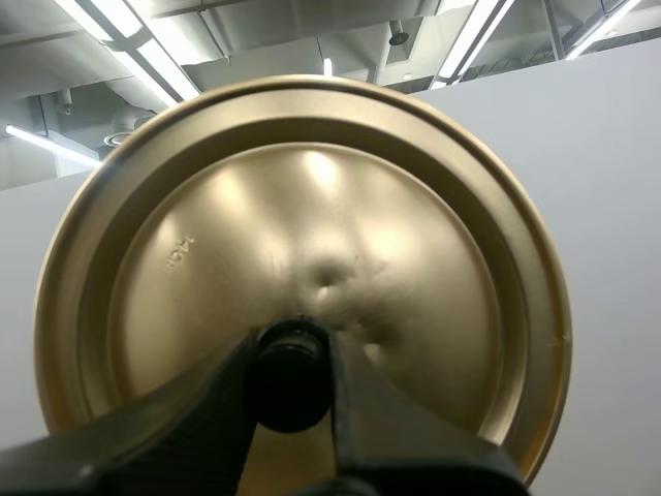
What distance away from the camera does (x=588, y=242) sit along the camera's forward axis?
1.345 ft

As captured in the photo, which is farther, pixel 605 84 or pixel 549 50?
pixel 549 50

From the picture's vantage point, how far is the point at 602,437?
1.262ft

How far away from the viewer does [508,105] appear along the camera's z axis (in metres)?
0.429

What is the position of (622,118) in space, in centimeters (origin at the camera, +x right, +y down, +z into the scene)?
(30.3, -13.7, 42.3)

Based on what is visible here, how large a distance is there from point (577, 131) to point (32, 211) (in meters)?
0.609

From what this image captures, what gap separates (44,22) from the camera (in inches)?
72.35

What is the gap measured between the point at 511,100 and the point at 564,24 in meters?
3.958

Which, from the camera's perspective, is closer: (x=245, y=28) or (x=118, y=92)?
(x=245, y=28)

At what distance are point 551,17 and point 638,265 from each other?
4.010m

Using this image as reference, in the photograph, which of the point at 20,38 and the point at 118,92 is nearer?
the point at 20,38

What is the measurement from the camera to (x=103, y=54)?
2.139 meters

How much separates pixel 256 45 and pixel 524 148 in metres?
2.294

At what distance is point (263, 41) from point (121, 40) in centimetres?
79.8

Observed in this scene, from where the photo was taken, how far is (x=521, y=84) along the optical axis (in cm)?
43.1

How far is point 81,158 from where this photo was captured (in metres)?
3.101

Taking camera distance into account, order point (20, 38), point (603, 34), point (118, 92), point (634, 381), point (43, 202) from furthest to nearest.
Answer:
point (603, 34), point (118, 92), point (20, 38), point (43, 202), point (634, 381)

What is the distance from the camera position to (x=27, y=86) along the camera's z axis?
2.315 m

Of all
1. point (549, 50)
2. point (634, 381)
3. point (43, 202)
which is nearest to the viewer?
point (634, 381)

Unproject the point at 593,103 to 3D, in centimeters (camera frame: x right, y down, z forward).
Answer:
(27.4, -15.3, 42.6)

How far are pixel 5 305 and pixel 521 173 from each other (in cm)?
57.2

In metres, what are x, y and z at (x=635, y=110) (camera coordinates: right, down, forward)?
(0.317, -0.146, 0.424)

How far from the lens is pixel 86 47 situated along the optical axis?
80.93 inches
